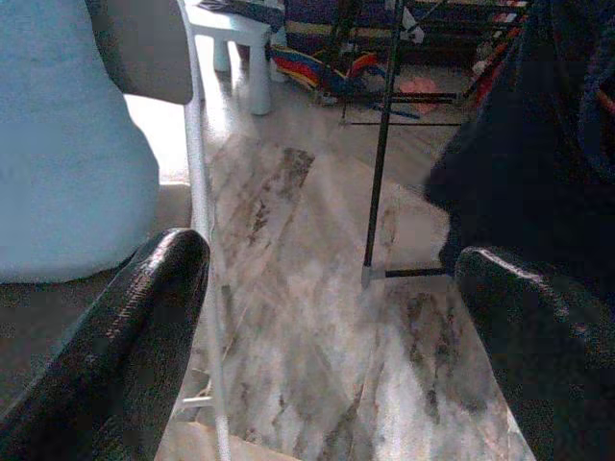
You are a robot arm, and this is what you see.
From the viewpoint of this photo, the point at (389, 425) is 30.9 in away.
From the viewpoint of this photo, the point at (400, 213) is 45.9 in away.
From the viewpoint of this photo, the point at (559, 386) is 2.6 in away.
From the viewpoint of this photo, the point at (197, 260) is 3.6 in away.
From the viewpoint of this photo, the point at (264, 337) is 34.6 in away.
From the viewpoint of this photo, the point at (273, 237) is 41.7 in away.
